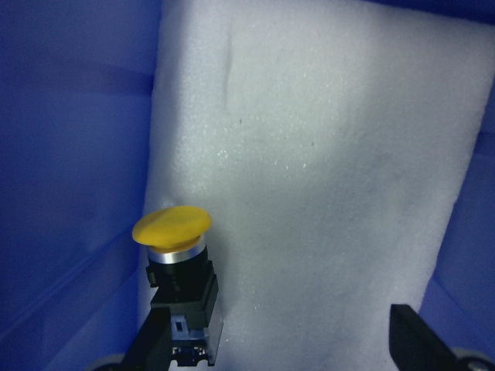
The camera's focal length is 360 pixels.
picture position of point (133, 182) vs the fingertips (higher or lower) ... higher
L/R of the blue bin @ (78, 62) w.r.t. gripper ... left
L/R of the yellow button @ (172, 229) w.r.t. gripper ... left
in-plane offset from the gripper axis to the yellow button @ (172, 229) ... 50 mm to the left and 35 mm up
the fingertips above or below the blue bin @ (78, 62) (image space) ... below
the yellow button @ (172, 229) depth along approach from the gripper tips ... 17 mm
